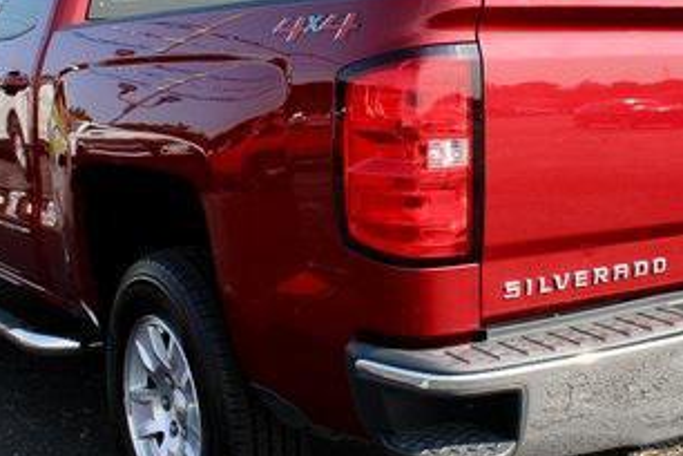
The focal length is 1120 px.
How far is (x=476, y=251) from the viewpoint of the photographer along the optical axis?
246cm

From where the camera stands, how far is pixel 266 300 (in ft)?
8.92

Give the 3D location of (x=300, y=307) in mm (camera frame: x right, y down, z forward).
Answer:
(-95, 183, 2618)

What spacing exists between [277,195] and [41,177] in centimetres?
156

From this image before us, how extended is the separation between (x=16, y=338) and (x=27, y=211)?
1.50 ft

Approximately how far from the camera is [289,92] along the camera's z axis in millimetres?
2566

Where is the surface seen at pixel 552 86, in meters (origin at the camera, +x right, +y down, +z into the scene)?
(0.48, -0.32, 2.50)

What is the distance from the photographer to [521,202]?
2.49m

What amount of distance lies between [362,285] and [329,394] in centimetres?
31

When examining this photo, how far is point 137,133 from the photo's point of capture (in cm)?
321

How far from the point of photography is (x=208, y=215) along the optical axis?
2.91 m

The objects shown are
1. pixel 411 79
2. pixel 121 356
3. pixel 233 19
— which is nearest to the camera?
pixel 411 79

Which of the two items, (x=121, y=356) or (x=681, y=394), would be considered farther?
(x=121, y=356)

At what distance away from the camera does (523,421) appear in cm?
239

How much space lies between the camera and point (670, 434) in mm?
2639

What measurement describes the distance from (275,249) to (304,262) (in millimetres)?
110

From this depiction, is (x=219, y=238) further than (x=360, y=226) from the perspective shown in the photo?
Yes

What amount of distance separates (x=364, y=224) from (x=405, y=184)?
125 mm

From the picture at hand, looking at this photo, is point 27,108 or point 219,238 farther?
point 27,108

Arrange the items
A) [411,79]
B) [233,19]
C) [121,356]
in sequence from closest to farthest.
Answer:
[411,79] < [233,19] < [121,356]

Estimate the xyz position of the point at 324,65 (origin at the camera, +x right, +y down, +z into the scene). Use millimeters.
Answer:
(-37, -357, 2464)

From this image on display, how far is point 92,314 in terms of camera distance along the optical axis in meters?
3.81

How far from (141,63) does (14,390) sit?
85.2 inches
